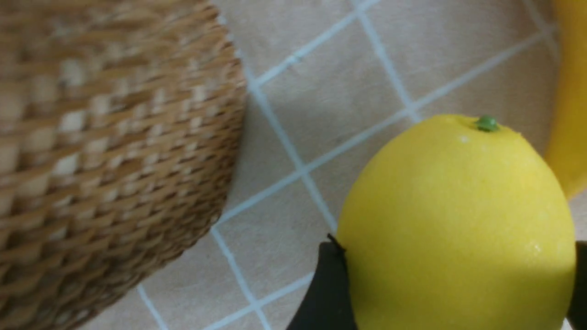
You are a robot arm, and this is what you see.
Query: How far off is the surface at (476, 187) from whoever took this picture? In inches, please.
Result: 3.6 inches.
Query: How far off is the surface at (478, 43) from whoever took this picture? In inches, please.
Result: 5.6 inches.
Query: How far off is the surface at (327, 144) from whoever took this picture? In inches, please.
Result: 6.3 inches.
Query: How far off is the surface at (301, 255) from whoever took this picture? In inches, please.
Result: 6.6 inches.
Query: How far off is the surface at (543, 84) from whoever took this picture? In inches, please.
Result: 5.5 inches.
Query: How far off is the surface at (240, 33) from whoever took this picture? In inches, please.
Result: 6.4 inches.
